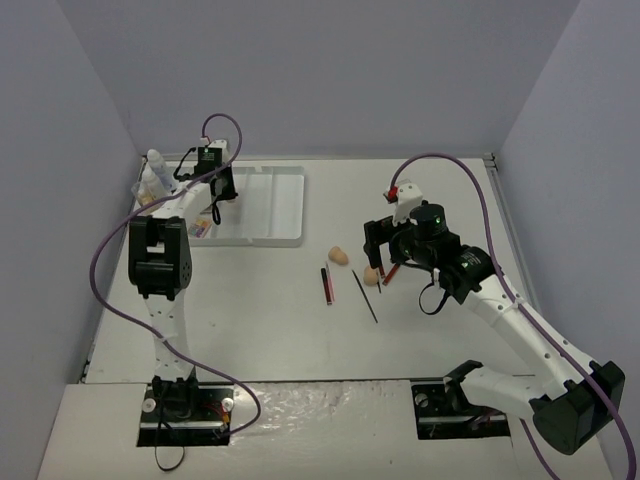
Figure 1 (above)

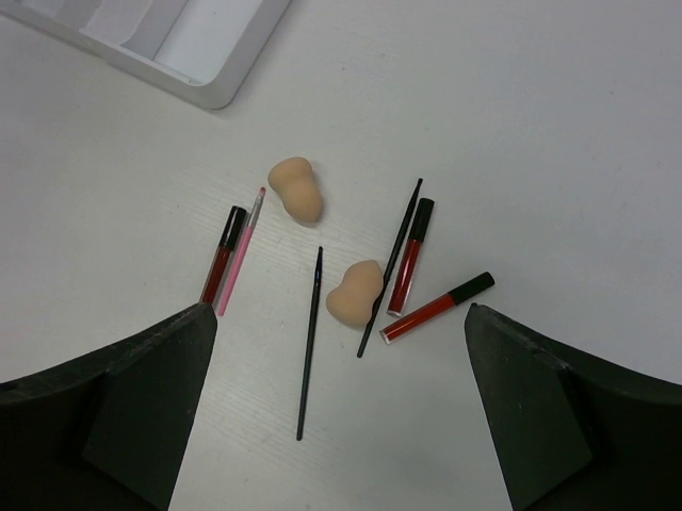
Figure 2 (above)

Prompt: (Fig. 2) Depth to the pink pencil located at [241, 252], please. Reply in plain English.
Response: Close to 364 millimetres.

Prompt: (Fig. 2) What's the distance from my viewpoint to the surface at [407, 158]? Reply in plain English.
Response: Roughly 372 millimetres from the viewpoint.

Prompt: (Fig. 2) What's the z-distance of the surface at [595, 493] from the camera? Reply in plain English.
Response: Roughly 74 millimetres.

